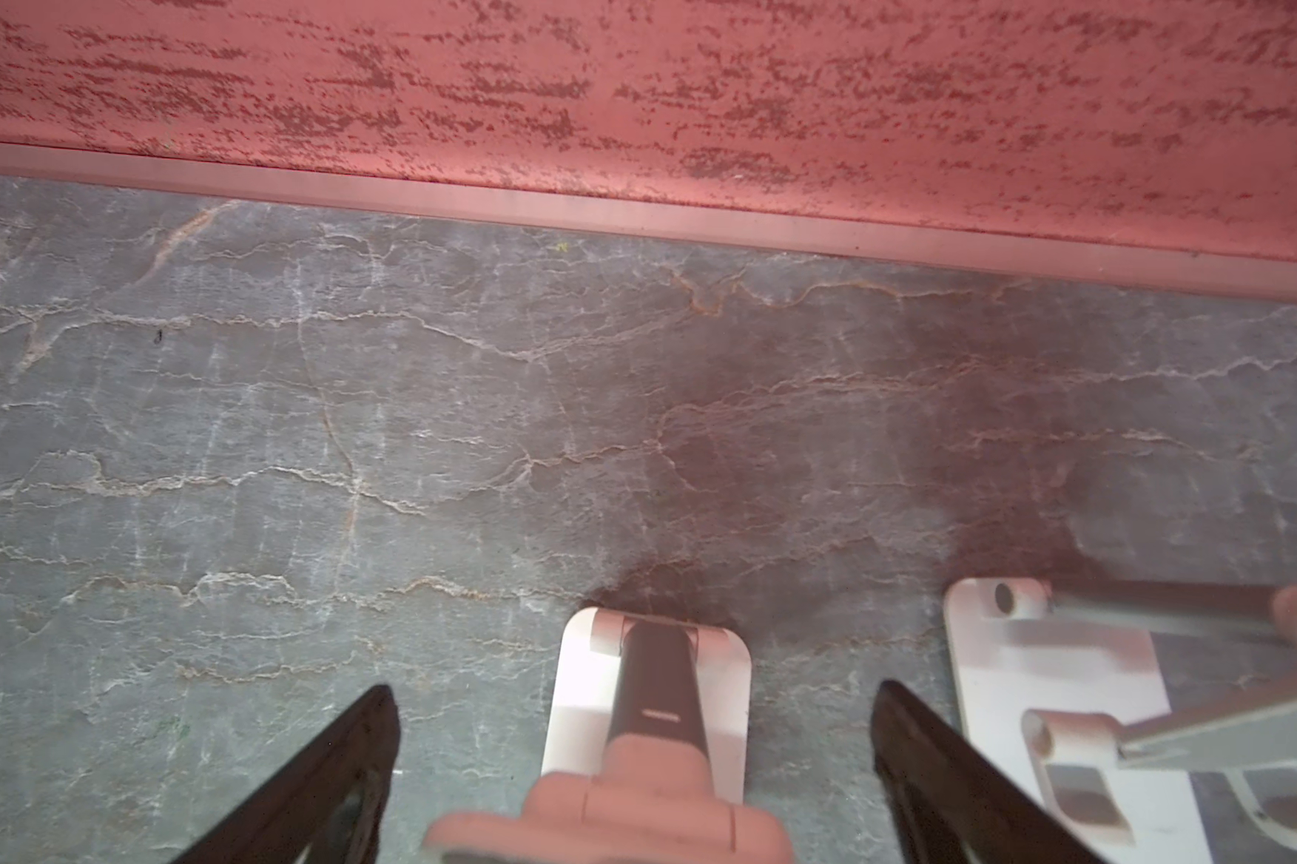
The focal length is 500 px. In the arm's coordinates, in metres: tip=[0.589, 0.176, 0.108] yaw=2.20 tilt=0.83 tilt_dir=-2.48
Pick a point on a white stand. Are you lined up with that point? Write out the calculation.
White stand: pixel (1022, 663)
Going straight down, the gripper lands at: (638, 683)
Offset right in the picture ≈ 0.131 m
Offset up in the picture ≈ 0.008 m
Picture right, in the arm's axes = (cos(yaw), sin(yaw)) = (cos(2.20), sin(2.20)) = (-0.589, 0.808)
Picture up, in the arm's axes = (-sin(yaw), cos(yaw)) = (-0.808, -0.589)
Move = offset right × picture right + offset up × picture up = 0.131 × (-0.589, 0.808) + 0.008 × (-0.808, -0.589) = (-0.084, 0.101) m
Target = tip + move = (0.589, 0.176) + (-0.084, 0.101) = (0.505, 0.277) m
Length of the move = √((-0.084)² + 0.101²) = 0.131 m
Lined up (within 0.02 m)? 0.131 ≥ 0.02, so no
